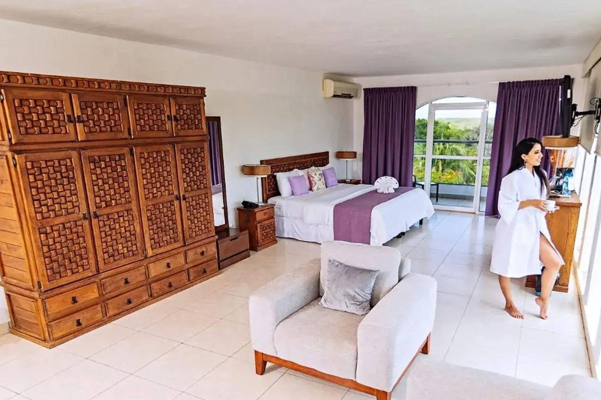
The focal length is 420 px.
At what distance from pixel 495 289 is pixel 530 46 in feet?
8.95

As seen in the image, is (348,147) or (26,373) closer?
(26,373)

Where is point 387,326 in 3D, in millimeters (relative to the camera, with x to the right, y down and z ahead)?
(476, 691, 2201)

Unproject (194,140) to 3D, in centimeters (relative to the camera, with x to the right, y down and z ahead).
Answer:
(-106, -59, 445)

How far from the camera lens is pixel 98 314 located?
362 cm

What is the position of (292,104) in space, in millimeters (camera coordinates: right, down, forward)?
(-114, -1502, 6961)

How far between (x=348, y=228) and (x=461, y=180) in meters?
3.52

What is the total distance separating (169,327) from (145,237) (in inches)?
36.1

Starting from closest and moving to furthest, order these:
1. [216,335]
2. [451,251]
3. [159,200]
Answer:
[216,335], [159,200], [451,251]

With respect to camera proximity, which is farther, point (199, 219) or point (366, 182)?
point (366, 182)

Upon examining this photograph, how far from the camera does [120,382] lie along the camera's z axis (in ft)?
9.13

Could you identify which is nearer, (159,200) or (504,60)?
(159,200)

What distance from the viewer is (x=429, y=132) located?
799cm

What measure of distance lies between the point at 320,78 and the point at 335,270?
17.8 feet

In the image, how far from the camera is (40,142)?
323 centimetres

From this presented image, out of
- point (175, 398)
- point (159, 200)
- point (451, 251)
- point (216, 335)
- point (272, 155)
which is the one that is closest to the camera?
point (175, 398)

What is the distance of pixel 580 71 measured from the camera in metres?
6.47

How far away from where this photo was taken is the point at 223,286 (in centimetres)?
442

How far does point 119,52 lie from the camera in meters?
4.31

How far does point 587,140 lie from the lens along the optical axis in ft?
15.9

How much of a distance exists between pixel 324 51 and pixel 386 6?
211cm

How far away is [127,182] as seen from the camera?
12.5 ft

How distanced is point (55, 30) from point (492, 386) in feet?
13.6
